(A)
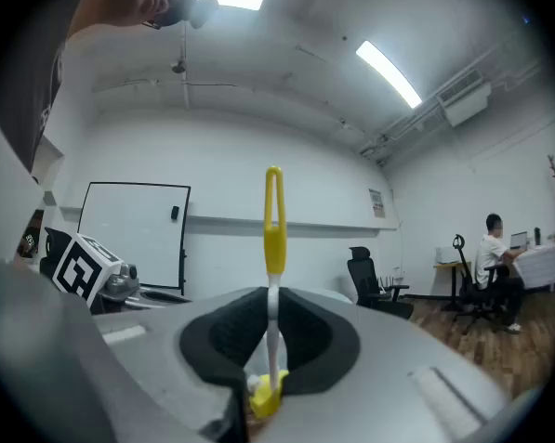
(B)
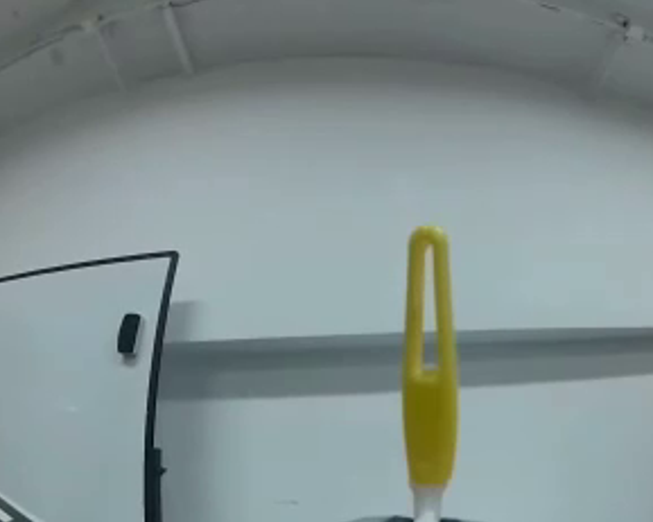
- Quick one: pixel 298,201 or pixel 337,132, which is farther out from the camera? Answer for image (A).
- pixel 337,132
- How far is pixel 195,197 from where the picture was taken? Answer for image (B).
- roughly 1.44 meters
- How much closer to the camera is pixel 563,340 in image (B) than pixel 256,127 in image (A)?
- 0.72 meters
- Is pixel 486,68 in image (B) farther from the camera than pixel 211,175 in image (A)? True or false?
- true
